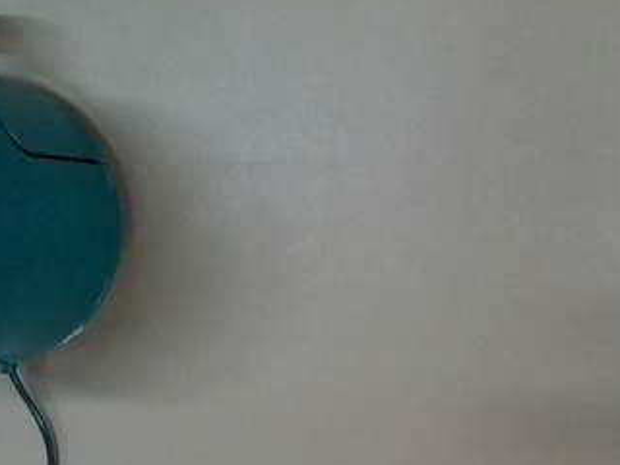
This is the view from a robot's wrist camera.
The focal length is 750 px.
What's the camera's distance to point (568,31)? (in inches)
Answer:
About 22 in.
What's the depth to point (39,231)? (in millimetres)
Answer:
Approximately 522 mm.
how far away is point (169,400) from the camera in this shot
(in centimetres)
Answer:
Around 64 cm.
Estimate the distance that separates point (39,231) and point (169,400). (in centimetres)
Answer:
My estimate is 19 cm.
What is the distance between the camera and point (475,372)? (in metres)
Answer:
It's roughly 0.59 m from the lens.
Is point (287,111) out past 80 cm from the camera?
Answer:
no
